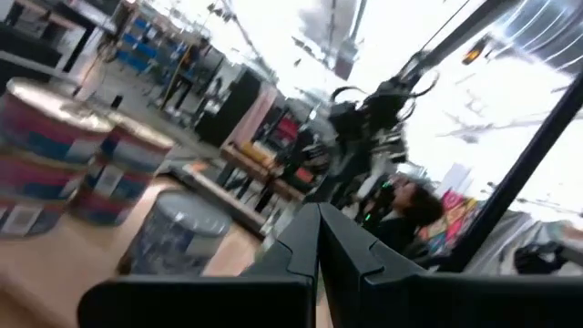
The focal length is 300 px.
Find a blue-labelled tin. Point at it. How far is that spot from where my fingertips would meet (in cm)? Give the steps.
Where the fingertips would meet: at (320, 218), depth: about 11.0 cm
Blue-labelled tin: at (177, 241), depth: about 28.1 cm
Ahead = object depth - fingertip depth = 28.1 - 11.0 = 17.1 cm
Right of the fingertips: about -12.1 cm
Down from the fingertips: about 5.3 cm
Straight-line distance = sqrt(ahead^2 + right^2 + down^2) = sqrt(17.1^2 + (-12.1)^2 + 5.3^2) = 21.6 cm
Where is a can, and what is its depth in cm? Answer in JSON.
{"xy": [53, 128], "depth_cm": 25.1}
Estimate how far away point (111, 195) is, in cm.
34.7
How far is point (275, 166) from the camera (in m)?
1.991
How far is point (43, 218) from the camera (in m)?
0.278
